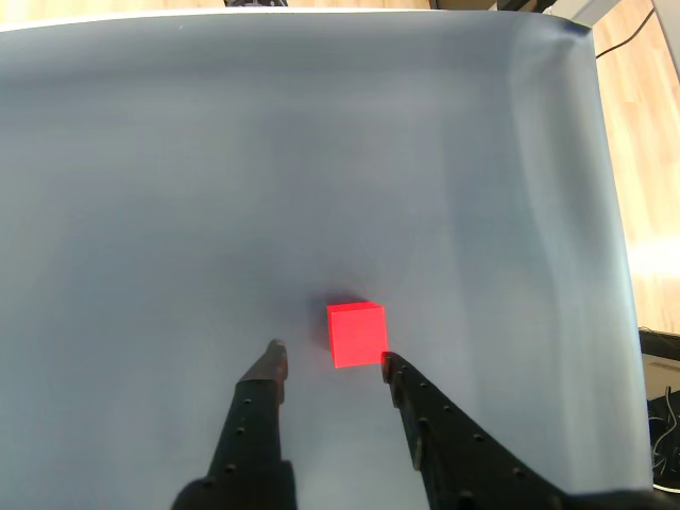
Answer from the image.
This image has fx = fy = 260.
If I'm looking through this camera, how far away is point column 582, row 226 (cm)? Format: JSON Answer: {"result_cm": 18.8}
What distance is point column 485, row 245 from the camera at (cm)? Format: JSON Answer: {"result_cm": 17.9}
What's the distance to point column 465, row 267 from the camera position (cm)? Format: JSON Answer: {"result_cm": 17.7}
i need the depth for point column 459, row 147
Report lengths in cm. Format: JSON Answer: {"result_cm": 18.1}
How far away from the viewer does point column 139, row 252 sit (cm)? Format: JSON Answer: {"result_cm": 15.6}
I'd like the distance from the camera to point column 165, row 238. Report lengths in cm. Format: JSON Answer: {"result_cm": 15.8}
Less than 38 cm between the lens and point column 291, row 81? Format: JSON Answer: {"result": true}
